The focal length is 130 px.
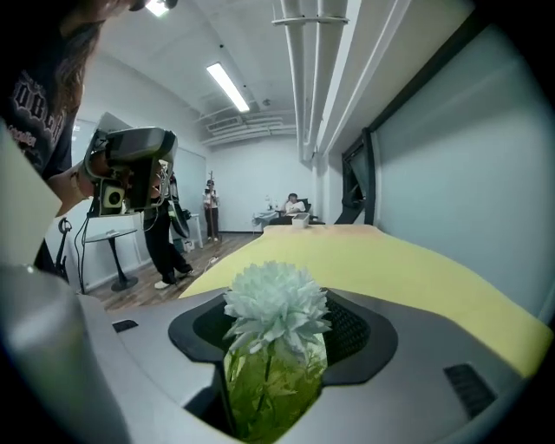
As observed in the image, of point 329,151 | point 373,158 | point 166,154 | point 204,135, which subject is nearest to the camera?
point 166,154

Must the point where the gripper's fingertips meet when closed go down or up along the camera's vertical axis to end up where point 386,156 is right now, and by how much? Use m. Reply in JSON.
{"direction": "up", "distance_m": 0.720}

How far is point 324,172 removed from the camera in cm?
255.4

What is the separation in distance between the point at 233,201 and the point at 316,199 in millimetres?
2204

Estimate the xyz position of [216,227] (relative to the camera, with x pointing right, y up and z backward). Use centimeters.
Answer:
(-156.0, -14.8, -310.8)

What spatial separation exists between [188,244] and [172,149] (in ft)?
9.369

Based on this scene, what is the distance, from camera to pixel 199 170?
3079 millimetres

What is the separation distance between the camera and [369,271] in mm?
285

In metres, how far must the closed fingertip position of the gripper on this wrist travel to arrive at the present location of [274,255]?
0.334

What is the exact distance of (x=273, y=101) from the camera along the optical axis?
2223mm

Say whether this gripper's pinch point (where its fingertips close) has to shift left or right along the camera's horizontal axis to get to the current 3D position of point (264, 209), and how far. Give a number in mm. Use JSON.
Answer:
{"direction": "left", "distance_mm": 353}

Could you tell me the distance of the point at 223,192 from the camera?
3478mm

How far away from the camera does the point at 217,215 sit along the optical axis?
304.7 cm

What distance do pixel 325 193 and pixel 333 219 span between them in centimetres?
56.6

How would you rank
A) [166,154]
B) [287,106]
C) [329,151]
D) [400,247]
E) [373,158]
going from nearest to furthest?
[166,154] → [400,247] → [373,158] → [329,151] → [287,106]

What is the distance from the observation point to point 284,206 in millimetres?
3040

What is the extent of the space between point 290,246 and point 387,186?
1295 millimetres

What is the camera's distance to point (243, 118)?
259.5cm

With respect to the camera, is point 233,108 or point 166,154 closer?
point 166,154

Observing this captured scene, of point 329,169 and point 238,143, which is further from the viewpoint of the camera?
point 238,143

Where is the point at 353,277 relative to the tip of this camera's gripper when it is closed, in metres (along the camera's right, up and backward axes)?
(0.185, -0.079, -0.168)

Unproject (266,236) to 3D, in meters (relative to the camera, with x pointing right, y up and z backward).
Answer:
(-0.063, -0.078, -0.693)

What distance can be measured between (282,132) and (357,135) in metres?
2.006

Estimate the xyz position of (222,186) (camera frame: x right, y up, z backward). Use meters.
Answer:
(-1.576, 1.005, -3.452)

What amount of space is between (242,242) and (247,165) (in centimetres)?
201.5

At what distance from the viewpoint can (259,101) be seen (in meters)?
2.206

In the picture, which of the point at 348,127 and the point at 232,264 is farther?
the point at 348,127
